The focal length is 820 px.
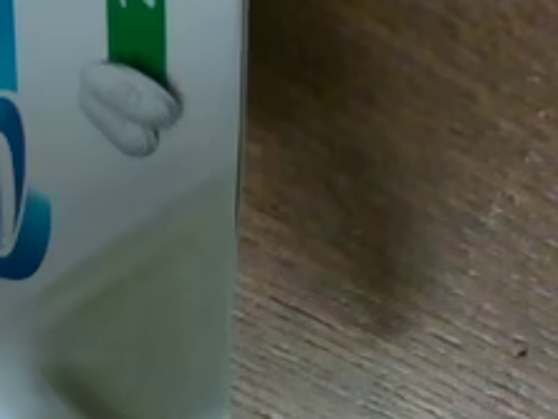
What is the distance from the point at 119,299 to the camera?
79 mm

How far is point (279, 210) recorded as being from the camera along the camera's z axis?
112 millimetres

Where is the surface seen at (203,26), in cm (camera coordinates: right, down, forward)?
(-0.7, -1.7, 7.4)

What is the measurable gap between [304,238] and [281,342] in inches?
0.59

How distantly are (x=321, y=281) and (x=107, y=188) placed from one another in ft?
0.153

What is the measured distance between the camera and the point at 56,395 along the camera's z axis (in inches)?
3.13

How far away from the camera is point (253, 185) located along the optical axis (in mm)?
110

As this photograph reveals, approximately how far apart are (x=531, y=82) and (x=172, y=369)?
63mm

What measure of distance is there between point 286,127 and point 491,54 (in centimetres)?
2.8

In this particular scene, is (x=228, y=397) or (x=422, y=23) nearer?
(x=228, y=397)

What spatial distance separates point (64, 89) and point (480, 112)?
6.1 cm

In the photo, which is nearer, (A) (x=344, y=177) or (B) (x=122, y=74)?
(B) (x=122, y=74)

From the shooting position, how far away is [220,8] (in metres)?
0.074

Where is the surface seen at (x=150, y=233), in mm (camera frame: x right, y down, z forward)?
(-12, 2, 78)

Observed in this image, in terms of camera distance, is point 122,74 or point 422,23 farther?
point 422,23

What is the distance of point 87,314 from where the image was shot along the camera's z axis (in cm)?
7.8

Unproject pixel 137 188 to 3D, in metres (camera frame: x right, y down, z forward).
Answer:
(-0.013, -0.002, 0.076)

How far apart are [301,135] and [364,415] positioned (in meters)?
0.041

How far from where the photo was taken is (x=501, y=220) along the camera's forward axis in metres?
0.118

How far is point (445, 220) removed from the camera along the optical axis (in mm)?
116

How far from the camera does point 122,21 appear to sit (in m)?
0.072
